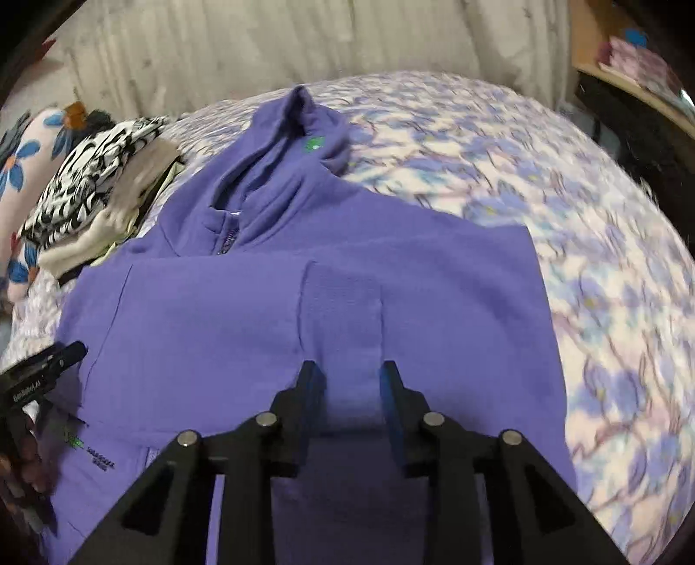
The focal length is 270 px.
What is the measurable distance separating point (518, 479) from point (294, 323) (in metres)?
0.126

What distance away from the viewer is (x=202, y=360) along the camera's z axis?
143 mm

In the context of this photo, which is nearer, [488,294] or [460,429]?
[460,429]

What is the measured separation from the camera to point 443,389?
126 millimetres

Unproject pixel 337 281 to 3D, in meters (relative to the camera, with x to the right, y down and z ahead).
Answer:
(-0.007, -0.011, 0.158)

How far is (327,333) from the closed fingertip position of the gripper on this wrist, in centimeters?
2.6

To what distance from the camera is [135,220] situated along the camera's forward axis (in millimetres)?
305

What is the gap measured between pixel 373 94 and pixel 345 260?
0.559 m

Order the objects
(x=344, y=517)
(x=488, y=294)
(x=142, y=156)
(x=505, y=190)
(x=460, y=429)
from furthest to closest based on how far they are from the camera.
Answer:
(x=142, y=156) > (x=505, y=190) > (x=488, y=294) > (x=344, y=517) > (x=460, y=429)

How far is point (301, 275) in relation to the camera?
0.516 feet

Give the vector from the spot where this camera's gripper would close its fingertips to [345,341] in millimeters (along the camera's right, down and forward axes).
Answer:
(-3, -14, 13)

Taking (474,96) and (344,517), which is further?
(474,96)

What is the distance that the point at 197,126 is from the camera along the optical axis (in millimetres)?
600

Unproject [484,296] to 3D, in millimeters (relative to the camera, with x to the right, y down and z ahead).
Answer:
(86, -2, 155)

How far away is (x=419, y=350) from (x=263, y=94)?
1.081 metres

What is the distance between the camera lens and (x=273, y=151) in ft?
0.969

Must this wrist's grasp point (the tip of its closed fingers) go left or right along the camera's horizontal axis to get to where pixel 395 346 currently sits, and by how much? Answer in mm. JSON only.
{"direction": "right", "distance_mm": 25}

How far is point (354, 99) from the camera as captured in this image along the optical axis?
471mm

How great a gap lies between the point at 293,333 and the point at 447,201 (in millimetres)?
196

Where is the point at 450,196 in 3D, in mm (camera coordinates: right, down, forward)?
(103, -104, 241)

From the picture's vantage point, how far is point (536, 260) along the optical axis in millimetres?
156

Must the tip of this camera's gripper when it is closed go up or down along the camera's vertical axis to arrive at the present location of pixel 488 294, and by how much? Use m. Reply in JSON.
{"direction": "up", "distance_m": 0.040}

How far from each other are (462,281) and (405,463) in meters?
0.130

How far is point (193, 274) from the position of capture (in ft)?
0.581

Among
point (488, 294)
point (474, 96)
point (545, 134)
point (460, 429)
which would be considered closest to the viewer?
point (460, 429)

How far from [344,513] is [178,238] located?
0.931 ft

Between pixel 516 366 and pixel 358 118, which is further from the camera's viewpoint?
pixel 358 118
